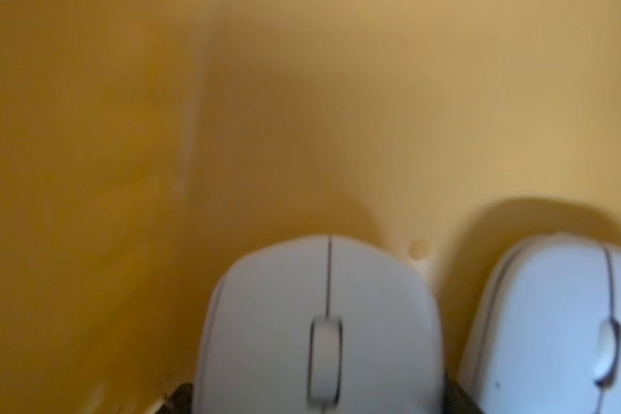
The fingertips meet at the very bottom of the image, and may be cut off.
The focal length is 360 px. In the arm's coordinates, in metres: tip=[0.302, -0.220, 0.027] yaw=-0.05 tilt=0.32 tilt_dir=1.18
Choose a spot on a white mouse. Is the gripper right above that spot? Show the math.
White mouse: pixel (320, 386)
Going straight down, the gripper lands at: (323, 402)
Offset right in the picture ~ -0.002 m
Offset up in the picture ~ 0.016 m
Picture right, in the arm's axes = (cos(yaw), sin(yaw)) = (cos(-0.05), sin(-0.05)) = (0.999, -0.050)
Picture up, in the arm's axes = (-sin(yaw), cos(yaw)) = (0.050, 0.999)
Move = offset right * picture right + offset up * picture up = -0.002 * (0.999, -0.050) + 0.016 * (0.050, 0.999) = (-0.001, 0.016) m
Goal = tip + move = (0.302, -0.220) + (-0.001, 0.016) = (0.301, -0.204) m
Distance to move = sqrt((-0.001)**2 + 0.016**2) = 0.016 m
Lined up (within 0.02 m)? 0.016 < 0.02, so yes
